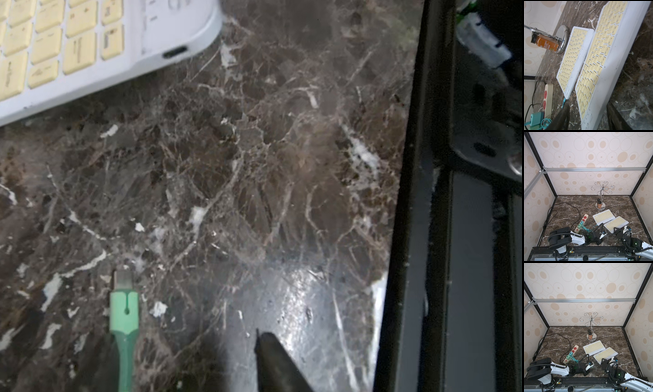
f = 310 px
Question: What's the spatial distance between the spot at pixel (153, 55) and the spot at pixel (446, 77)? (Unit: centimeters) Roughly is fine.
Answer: 18

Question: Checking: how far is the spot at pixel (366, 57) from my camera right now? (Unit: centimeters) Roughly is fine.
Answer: 21

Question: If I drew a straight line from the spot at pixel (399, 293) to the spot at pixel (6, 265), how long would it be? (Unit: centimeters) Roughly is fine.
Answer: 17

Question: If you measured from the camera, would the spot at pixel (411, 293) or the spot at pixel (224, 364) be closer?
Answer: spot at pixel (224, 364)

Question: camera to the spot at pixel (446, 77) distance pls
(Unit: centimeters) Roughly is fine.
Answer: 21

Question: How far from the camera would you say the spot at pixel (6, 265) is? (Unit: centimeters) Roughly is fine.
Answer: 11

